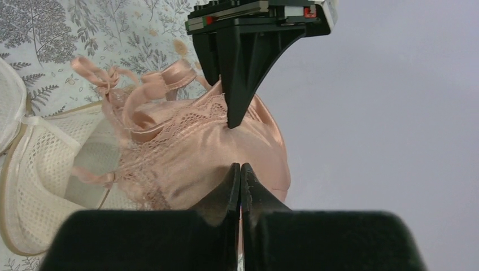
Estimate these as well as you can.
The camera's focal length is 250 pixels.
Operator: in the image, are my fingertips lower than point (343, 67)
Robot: Yes.
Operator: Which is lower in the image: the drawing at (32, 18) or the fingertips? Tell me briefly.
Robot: In the image, the fingertips appear lower than the drawing at (32, 18).
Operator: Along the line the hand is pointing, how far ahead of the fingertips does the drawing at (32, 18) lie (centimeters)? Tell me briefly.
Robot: Around 25.2 centimetres forward.
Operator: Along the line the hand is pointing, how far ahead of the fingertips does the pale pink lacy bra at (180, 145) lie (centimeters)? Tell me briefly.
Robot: Around 1.9 centimetres forward.
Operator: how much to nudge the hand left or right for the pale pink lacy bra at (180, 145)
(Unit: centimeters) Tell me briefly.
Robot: Best guess: 4.0 centimetres left.
